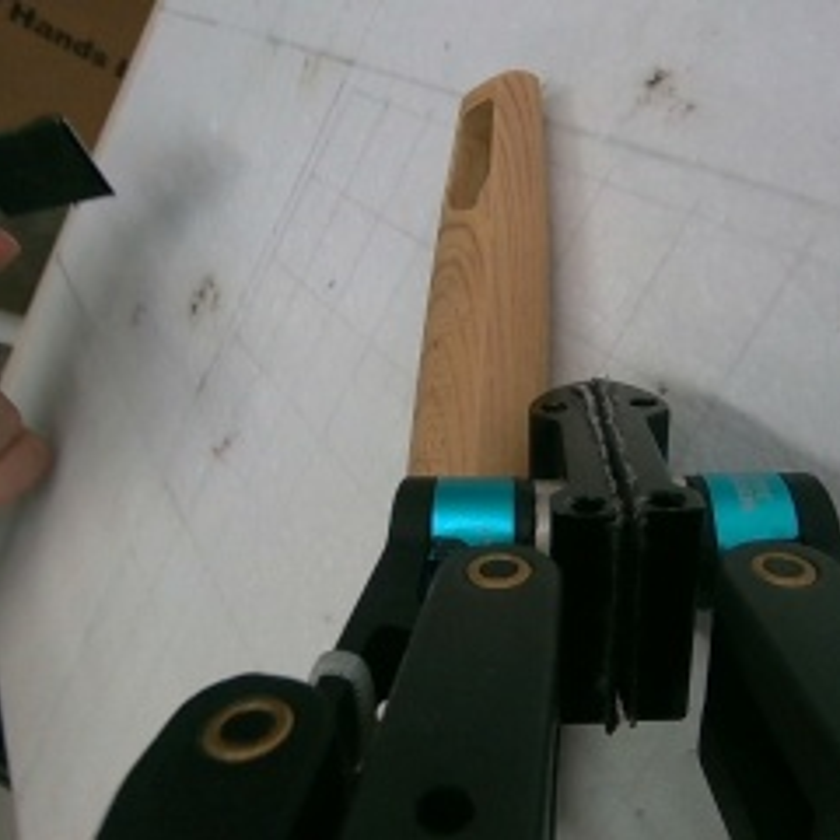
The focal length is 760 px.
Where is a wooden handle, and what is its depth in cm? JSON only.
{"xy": [484, 334], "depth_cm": 10.7}
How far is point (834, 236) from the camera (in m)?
0.096
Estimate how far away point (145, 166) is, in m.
0.300
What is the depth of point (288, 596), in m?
0.161
